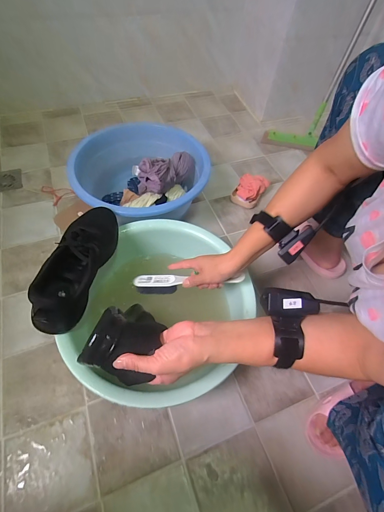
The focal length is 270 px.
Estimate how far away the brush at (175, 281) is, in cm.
55.0
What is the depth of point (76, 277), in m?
0.468
